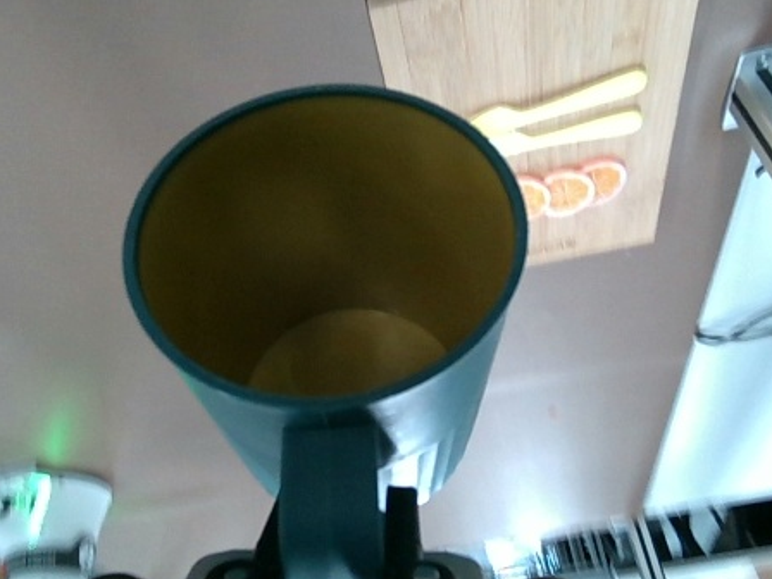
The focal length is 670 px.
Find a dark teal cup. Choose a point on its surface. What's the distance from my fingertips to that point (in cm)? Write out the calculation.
Where the fingertips would meet: pixel (346, 549), depth ≈ 16.4 cm
Dark teal cup: pixel (326, 242), depth ≈ 19.1 cm
Ahead = object depth - fingertip depth = 19.1 - 16.4 = 2.7 cm
Right of the fingertips ≈ -0.7 cm
Down from the fingertips ≈ -7.8 cm
Distance = √(ahead² + right² + down²) = √(2.7² + (-0.7)² + (-7.8)²) = 8.3 cm
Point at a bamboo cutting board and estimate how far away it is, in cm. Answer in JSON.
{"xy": [517, 38], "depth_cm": 50.1}
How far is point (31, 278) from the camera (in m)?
0.685
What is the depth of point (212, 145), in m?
0.155
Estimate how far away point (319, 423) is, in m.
0.122
